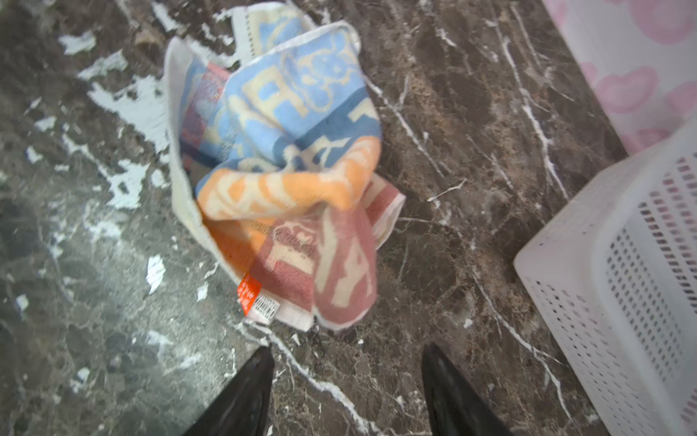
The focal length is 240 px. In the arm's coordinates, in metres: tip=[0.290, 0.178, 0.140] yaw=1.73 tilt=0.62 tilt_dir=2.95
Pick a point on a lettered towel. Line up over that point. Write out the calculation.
Lettered towel: at (281, 200)
Spot straight below the gripper: (326, 325)
Gap right in the image: about -0.025 m
Gap up in the image: about 0.062 m
Image right, in the arm's axes = (cos(yaw), sin(yaw)) = (cos(1.73), sin(1.73)) = (-0.159, 0.987)
Image up, in the arm's axes = (-sin(yaw), cos(yaw)) = (-0.987, -0.159)
Move = gap right * image right + gap up * image up = -0.025 * (-0.159, 0.987) + 0.062 * (-0.987, -0.159) = (-0.057, -0.035) m
Target = tip + move = (0.290, 0.178) + (-0.057, -0.035) = (0.233, 0.143) m
Length of the move = sqrt((-0.057)^2 + (-0.035)^2) = 0.067 m
Lined up before moving (within 0.02 m)? 0.067 >= 0.02, so no
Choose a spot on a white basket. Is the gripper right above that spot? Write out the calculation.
White basket: at (635, 232)
Spot straight below the gripper: (326, 325)
Gap right in the image: about 0.424 m
Gap up in the image: about 0.055 m
Image right, in the arm's axes = (cos(yaw), sin(yaw)) = (cos(1.73), sin(1.73)) = (-0.159, 0.987)
Image up, in the arm's axes = (-sin(yaw), cos(yaw)) = (-0.987, -0.159)
Move = gap right * image right + gap up * image up = 0.424 * (-0.159, 0.987) + 0.055 * (-0.987, -0.159) = (-0.122, 0.410) m
Target = tip + move = (0.290, 0.178) + (-0.122, 0.410) = (0.168, 0.588) m
Length of the move = sqrt((-0.122)^2 + 0.410^2) = 0.428 m
Lined up (within 0.02 m)? 0.428 >= 0.02, so no
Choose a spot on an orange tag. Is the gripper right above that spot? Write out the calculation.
Orange tag: at (250, 286)
Spot straight below the gripper: (326, 325)
Gap right in the image: about -0.047 m
Gap up in the image: about 0.013 m
Image right, in the arm's axes = (cos(yaw), sin(yaw)) = (cos(1.73), sin(1.73)) = (-0.159, 0.987)
Image up, in the arm's axes = (-sin(yaw), cos(yaw)) = (-0.987, -0.159)
Move = gap right * image right + gap up * image up = -0.047 * (-0.159, 0.987) + 0.013 * (-0.987, -0.159) = (-0.005, -0.048) m
Target = tip + move = (0.290, 0.178) + (-0.005, -0.048) = (0.285, 0.130) m
Length of the move = sqrt((-0.005)^2 + (-0.048)^2) = 0.048 m
Lined up (within 0.02 m)? 0.048 >= 0.02, so no
